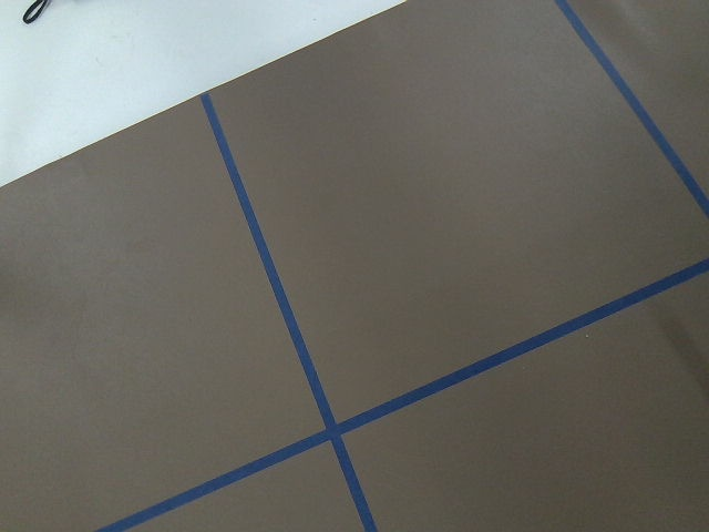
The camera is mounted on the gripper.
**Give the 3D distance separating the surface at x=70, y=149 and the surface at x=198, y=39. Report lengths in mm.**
about 238 mm

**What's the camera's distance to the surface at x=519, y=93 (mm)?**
about 536 mm

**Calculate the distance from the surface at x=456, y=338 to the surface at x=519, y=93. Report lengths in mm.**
about 265 mm

